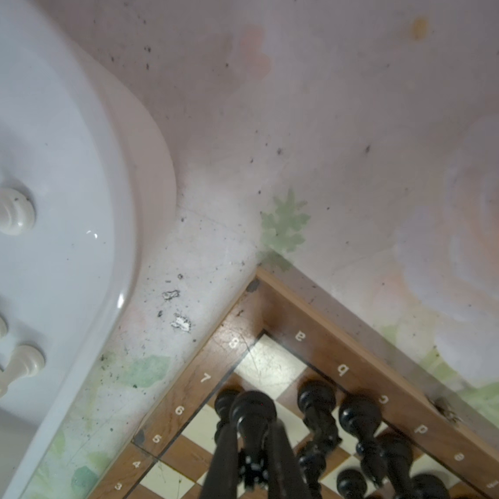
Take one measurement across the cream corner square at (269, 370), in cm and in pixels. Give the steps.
Actual size ≈ 2.5 cm
Opposite edges: (247, 354), (289, 385)
Apparent size = √((289 − 247)² + (385 − 354)²) = 52 px
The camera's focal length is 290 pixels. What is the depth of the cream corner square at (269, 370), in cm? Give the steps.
Depth = focal length × actual size ÷ apparent size = 290 × 2.5 ÷ 52 = 13.9 cm
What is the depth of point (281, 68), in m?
0.112
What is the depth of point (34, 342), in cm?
16.6
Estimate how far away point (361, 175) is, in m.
0.122
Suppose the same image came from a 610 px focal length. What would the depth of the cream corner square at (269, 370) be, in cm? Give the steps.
Depth = focal length × actual size ÷ apparent size = 610 × 2.5 ÷ 52 = 29.3 cm
